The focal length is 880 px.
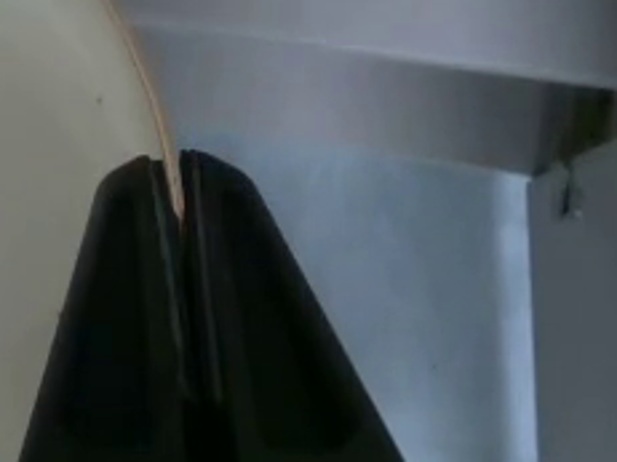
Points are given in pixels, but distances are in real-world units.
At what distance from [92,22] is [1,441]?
0.09m

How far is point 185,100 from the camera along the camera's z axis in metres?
0.77

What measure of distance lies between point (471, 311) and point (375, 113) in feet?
0.76

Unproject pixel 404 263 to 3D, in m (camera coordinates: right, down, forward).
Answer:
(0.088, 0.030, 0.893)

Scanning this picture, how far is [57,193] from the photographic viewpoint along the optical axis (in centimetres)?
16.7

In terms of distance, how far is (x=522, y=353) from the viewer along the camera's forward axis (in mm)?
888

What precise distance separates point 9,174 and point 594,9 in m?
0.37

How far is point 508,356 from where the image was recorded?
0.89 meters

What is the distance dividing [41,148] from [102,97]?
19mm

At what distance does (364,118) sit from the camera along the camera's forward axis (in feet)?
2.54

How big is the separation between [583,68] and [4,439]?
1.239 feet

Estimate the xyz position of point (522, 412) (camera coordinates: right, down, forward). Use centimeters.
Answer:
(19.1, 16.8, 88.3)

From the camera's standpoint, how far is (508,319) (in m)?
0.89

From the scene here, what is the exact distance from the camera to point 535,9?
0.47 m

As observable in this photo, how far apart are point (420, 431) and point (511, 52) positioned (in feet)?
1.62

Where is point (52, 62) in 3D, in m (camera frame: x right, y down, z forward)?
(-0.049, -0.033, 0.163)

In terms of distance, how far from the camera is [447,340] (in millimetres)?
888

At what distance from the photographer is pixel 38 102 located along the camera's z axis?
0.17m
